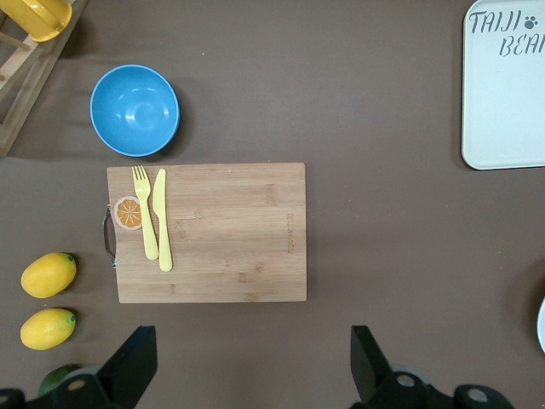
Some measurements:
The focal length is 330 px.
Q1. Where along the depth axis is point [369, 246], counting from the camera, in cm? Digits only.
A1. 57.3

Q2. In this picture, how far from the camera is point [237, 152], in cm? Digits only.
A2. 55.4

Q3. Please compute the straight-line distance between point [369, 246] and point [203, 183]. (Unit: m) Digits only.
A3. 0.302

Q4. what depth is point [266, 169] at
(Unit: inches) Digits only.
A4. 21.5

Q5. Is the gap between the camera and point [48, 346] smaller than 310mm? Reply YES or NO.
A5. NO

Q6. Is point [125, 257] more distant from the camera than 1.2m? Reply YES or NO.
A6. NO

